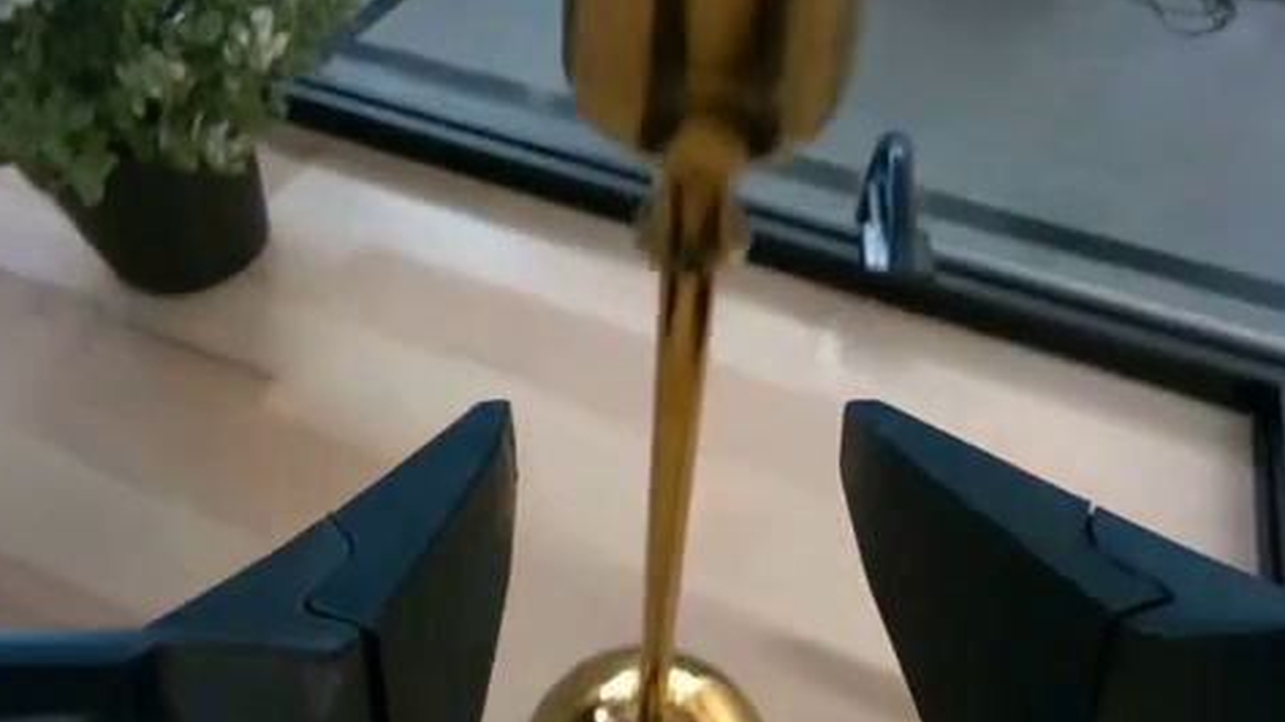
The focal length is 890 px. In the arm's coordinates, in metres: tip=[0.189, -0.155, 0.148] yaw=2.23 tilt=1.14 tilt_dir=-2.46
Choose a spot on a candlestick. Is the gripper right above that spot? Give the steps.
Candlestick: at (683, 403)
Going straight down, the gripper lands at: (699, 447)
Offset right in the image ≈ -0.002 m
Offset up in the image ≈ 0.003 m
Image right, in the arm's axes = (cos(yaw), sin(yaw)) = (cos(2.23), sin(2.23)) = (-0.612, 0.790)
Image up, in the arm's axes = (-sin(yaw), cos(yaw)) = (-0.790, -0.612)
Move = offset right × image right + offset up × image up = -0.002 × (-0.612, 0.790) + 0.003 × (-0.790, -0.612) = (-0.001, -0.003) m
Goal = tip + move = (0.189, -0.155) + (-0.001, -0.003) = (0.188, -0.158) m
Distance to move = √((-0.001)² + (-0.003)²) = 0.003 m
Lined up (within 0.02 m)? 0.003 < 0.02, so yes
